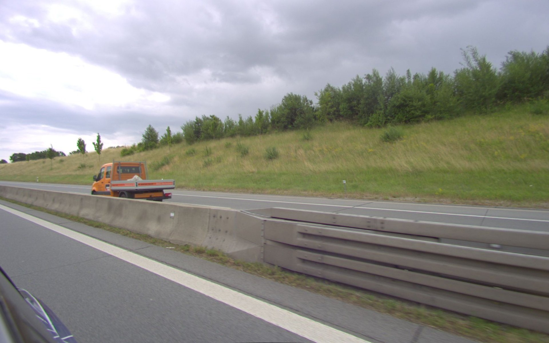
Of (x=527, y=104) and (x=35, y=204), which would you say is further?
(x=527, y=104)

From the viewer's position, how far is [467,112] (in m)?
26.9

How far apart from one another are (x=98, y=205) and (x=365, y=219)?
886 cm

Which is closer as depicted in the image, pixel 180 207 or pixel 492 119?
pixel 180 207

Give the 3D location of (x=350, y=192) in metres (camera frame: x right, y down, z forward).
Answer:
(5.43, 1.45, 19.32)

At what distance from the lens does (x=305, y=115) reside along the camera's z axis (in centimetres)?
3924

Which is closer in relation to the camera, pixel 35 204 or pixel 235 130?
pixel 35 204

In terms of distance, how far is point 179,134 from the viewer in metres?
61.4

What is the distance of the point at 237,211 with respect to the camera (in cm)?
1253

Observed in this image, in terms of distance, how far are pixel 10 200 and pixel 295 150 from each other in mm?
24112

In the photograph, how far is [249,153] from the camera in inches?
1426

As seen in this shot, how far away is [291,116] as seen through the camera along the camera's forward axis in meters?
42.3

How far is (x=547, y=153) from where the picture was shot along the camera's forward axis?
55.2ft

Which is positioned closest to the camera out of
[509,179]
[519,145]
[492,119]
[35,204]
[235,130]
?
[35,204]

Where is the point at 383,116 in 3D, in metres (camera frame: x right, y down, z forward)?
(12.39, -5.69, 31.14)

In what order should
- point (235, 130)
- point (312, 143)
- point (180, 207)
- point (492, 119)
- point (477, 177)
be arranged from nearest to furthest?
point (180, 207) → point (477, 177) → point (492, 119) → point (312, 143) → point (235, 130)

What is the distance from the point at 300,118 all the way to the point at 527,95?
23290mm

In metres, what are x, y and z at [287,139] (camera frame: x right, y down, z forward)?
(2.26, -3.99, 37.78)

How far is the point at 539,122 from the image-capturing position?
65.3 feet

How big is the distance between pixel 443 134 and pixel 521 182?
955 centimetres

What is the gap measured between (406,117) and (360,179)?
500 inches

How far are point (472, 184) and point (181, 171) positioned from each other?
16.1 m

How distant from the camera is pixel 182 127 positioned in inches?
2207
